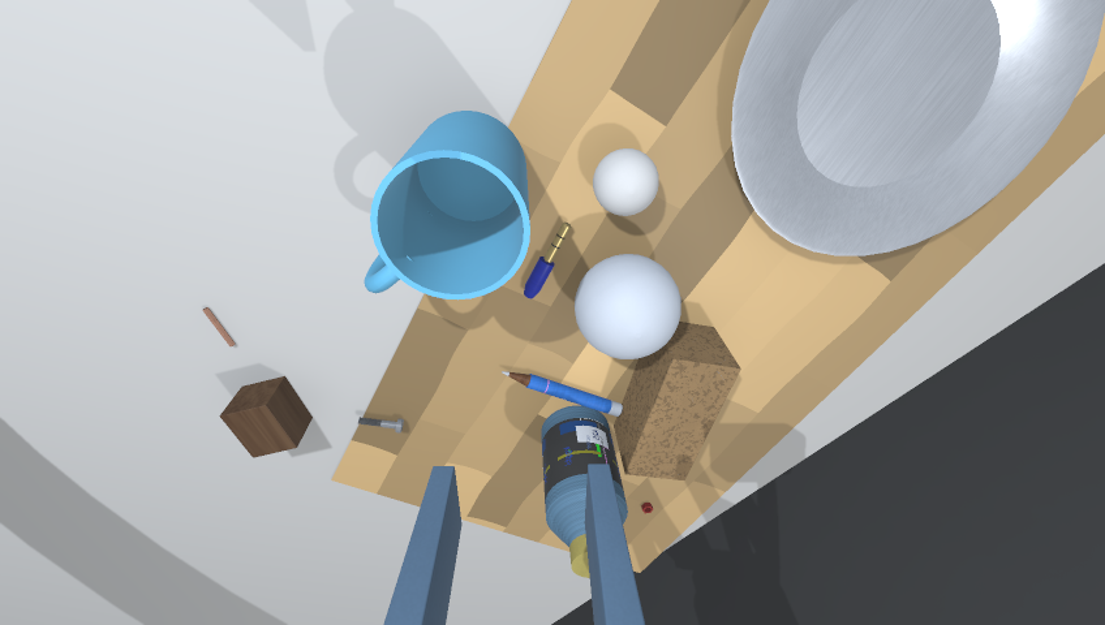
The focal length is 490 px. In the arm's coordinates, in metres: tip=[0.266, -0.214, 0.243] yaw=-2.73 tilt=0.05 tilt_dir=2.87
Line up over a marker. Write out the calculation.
Marker: pixel (567, 393)
Going straight down, the gripper lands at: (519, 217)
Offset right in the picture ~ 0.034 m
Offset up in the picture ~ -0.145 m
Picture right, in the arm's axes = (cos(yaw), sin(yaw)) = (cos(-2.73), sin(-2.73)) = (-0.916, -0.400)
Picture up, in the arm's axes = (-sin(yaw), cos(yaw)) = (0.400, -0.916)
Move = offset right * picture right + offset up * picture up = 0.034 * (-0.916, -0.400) + (-0.145) * (0.400, -0.916) = (-0.089, 0.119) m
New position = tip + move = (0.266, -0.214) + (-0.089, 0.119) = (0.177, -0.095) m
Length of the move = sqrt((-0.089)**2 + 0.119**2) = 0.149 m
Lined up before the move (within 0.02 m)? 0.149 >= 0.02, so no
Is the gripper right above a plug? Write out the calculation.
Plug: pixel (545, 264)
Going straight down, the gripper lands at: (519, 217)
Offset right in the picture ~ 0.016 m
Offset up in the picture ~ -0.030 m
Picture right, in the arm's axes = (cos(yaw), sin(yaw)) = (cos(-2.73), sin(-2.73)) = (-0.916, -0.400)
Picture up, in the arm's axes = (-sin(yaw), cos(yaw)) = (0.400, -0.916)
Move = offset right * picture right + offset up * picture up = 0.016 * (-0.916, -0.400) + (-0.030) * (0.400, -0.916) = (-0.027, 0.021) m
New position = tip + move = (0.266, -0.214) + (-0.027, 0.021) = (0.239, -0.193) m
Length of the move = sqrt((-0.027)**2 + 0.021**2) = 0.034 m
Lined up (within 0.02 m)? 0.034 >= 0.02, so no
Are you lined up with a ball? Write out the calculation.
Ball: pixel (626, 181)
Going straight down, the gripper lands at: (519, 217)
Offset right in the picture ~ 0.062 m
Offset up in the picture ~ 0.034 m
Picture right, in the arm's axes = (cos(yaw), sin(yaw)) = (cos(-2.73), sin(-2.73)) = (-0.916, -0.400)
Picture up, in the arm's axes = (-sin(yaw), cos(yaw)) = (0.400, -0.916)
Move = offset right * picture right + offset up * picture up = 0.062 * (-0.916, -0.400) + 0.034 * (0.400, -0.916) = (-0.043, -0.056) m
New position = tip + move = (0.266, -0.214) + (-0.043, -0.056) = (0.223, -0.270) m
Length of the move = sqrt((-0.043)**2 + (-0.056)**2) = 0.071 m
Lined up (within 0.02 m)? 0.071 >= 0.02, so no
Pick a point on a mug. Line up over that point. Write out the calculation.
Mug: pixel (452, 211)
Going straight down, the gripper lands at: (519, 217)
Offset right in the picture ~ -0.043 m
Offset up in the picture ~ 0.006 m
Picture right, in the arm's axes = (cos(yaw), sin(yaw)) = (cos(-2.73), sin(-2.73)) = (-0.916, -0.400)
Picture up, in the arm's axes = (-sin(yaw), cos(yaw)) = (0.400, -0.916)
Move = offset right * picture right + offset up * picture up = -0.043 * (-0.916, -0.400) + 0.006 * (0.400, -0.916) = (0.042, 0.012) m
New position = tip + move = (0.266, -0.214) + (0.042, 0.012) = (0.308, -0.202) m
Length of the move = sqrt(0.042**2 + 0.012**2) = 0.044 m
Lined up before the move (within 0.02 m)? 0.044 >= 0.02, so no
